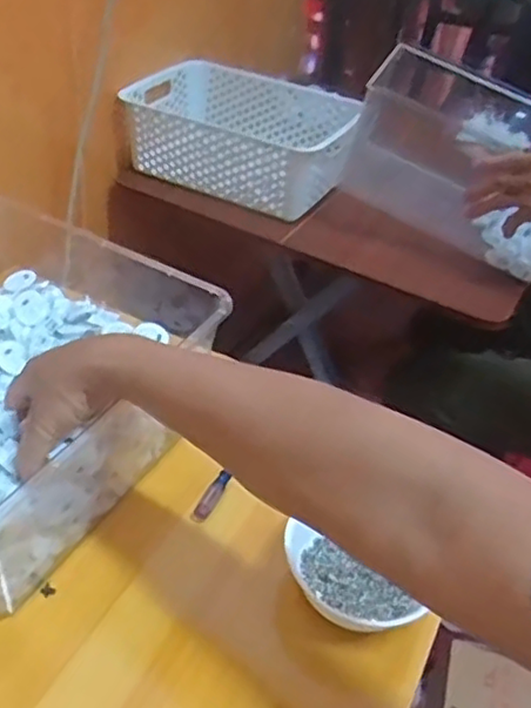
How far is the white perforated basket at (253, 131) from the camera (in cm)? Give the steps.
Edges: (118, 97), (343, 167)
Real span ≈ 33.8 cm
Span in the image = √((343 - 118)² + (167 - 97)²) = 236 px
Focal length ≈ 690 px
Distance = focal length · real span / span in the image = 690 · 33.8 / 236 = 98.8 cm
